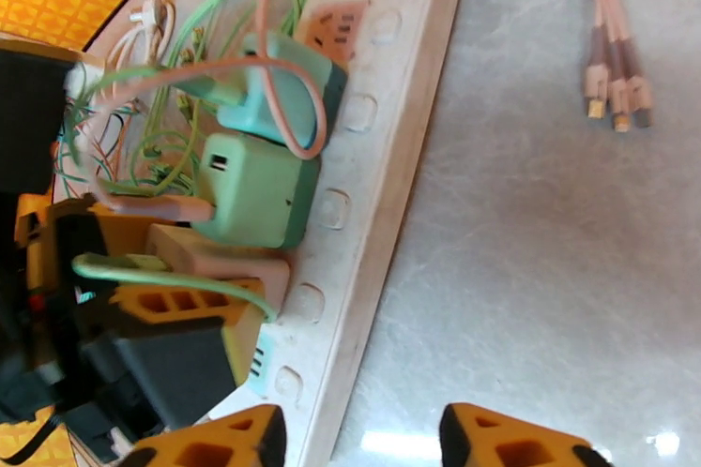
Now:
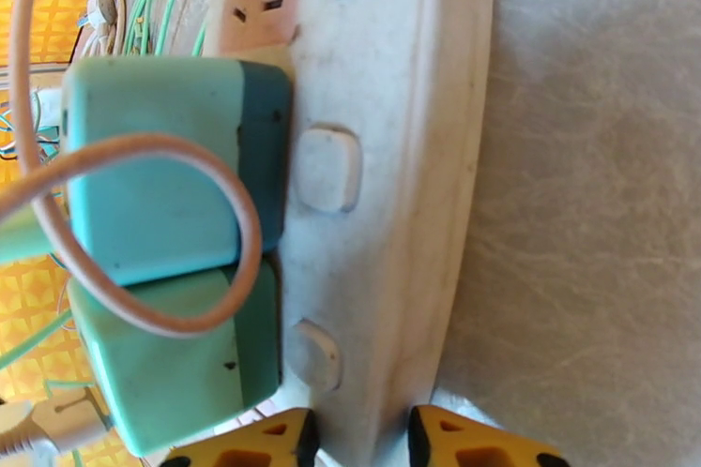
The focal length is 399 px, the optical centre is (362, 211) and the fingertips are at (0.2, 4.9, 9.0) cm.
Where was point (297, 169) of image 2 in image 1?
[343, 112]
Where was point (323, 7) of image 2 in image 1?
[368, 45]
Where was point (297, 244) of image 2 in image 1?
[335, 149]
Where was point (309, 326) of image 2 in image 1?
[332, 191]
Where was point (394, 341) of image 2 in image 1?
[380, 192]
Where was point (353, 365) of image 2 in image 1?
[357, 204]
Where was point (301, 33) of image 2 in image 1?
[355, 55]
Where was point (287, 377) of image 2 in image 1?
[309, 230]
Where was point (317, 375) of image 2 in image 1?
[334, 215]
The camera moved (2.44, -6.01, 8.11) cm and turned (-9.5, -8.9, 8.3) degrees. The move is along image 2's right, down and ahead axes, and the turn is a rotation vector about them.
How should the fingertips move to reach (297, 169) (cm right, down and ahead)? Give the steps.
Match in image 1: (343, 112)
Lens distortion: small
Corrected for the turn = (343, 112) rotated by (9.5, 8.9, -8.3) degrees = (386, 37)
Shift in y = 37 − 169 = -132 px
Pixels from centre = 37 − 211 = -174 px
Depth = (focal length × move down − pixels from centre × move ahead) ÷ shift = (399 × (-6.01) − (-174) × 8.11) ÷ (-132) = (-2397.99 − (-1411.14)) ÷ (-132) = -986.85 ÷ (-132) = 7.5 cm
Right of the camera = (x − centre x) × depth ÷ focal length = (297 − 362) × 7.5 ÷ 399 = -1.2 cm
Down from the camera = (y − centre y) × depth ÷ focal length = (169 − 211) × 7.5 ÷ 399 = -0.8 cm
From the fingertips = (right, down, depth) − fingertips = (-1.2, -0.8, 7.5) − (0.2, 4.9, 9.0) = (-1.4, -5.7, -1.5) cm
Would the fingertips close on that exact spot? no
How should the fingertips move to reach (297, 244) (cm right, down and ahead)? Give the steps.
Match in image 1: (335, 149)
Lens distortion: small
Corrected for the turn = (335, 149) rotated by (9.5, 8.9, -8.3) degrees = (383, 79)
Shift in y = 79 − 244 = -165 px
Pixels from centre = 79 − 211 = -132 px
Depth = (focal length × move down − pixels from centre × move ahead) ÷ shift = (399 × (-6.01) − (-132) × 8.11) ÷ (-165) = (-2397.99 − (-1070.52)) ÷ (-165) = -1327.47 ÷ (-165) = 8.0 cm
Right of the camera = (x − centre x) × depth ÷ focal length = (297 − 362) × 8.0 ÷ 399 = -1.3 cm
Down from the camera = (y − centre y) × depth ÷ focal length = (244 − 211) × 8.0 ÷ 399 = 0.7 cm
From the fingertips = (right, down, depth) − fingertips = (-1.3, 0.7, 8.0) − (0.2, 4.9, 9.0) = (-1.5, -4.2, -1.0) cm
Would the fingertips close on that exact spot? no
